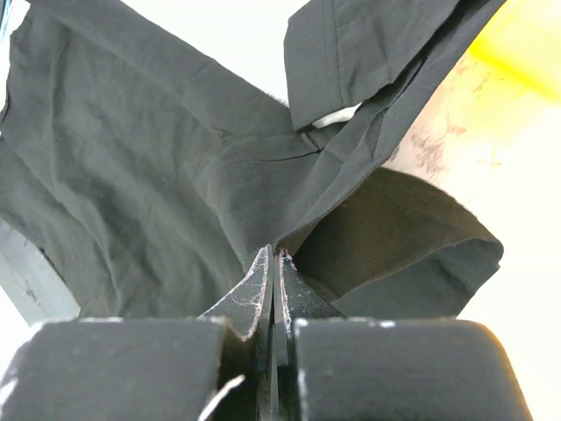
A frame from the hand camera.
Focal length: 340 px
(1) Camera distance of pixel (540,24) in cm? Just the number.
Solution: 23.6
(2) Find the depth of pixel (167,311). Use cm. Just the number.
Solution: 37.5
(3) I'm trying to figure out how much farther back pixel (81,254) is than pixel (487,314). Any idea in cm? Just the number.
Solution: 19.4
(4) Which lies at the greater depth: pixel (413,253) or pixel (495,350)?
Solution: pixel (413,253)
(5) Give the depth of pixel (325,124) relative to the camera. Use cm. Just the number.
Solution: 29.3
